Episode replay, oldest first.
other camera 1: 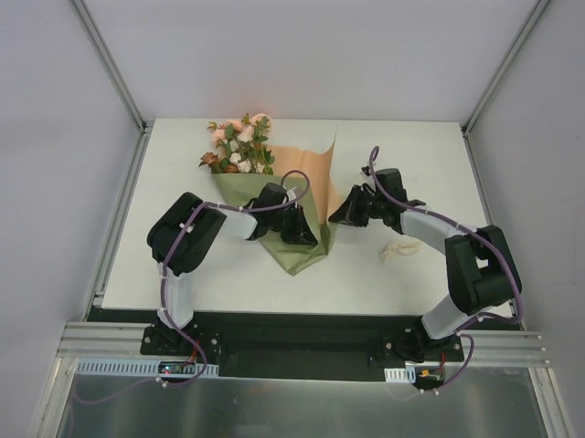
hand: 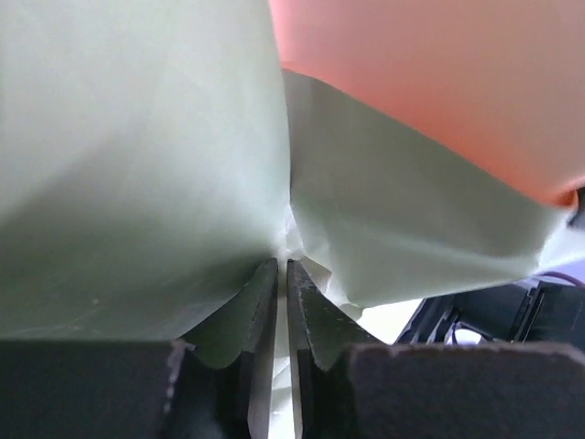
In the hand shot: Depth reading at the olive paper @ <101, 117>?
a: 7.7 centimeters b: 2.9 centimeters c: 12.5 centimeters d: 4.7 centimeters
a
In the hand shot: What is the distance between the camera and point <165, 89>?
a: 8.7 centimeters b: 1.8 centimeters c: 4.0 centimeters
a
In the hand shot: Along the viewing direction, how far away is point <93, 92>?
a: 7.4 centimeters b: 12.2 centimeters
a
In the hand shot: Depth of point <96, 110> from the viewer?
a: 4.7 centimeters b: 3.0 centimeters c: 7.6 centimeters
c
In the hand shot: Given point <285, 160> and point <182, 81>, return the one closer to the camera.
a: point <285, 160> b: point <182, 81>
b
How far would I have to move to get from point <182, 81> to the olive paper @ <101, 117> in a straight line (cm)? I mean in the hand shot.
2.1 centimeters
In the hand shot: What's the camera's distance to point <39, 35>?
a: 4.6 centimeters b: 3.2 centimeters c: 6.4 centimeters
c
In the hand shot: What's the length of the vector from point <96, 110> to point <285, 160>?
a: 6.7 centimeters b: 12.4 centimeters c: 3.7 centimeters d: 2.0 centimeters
a
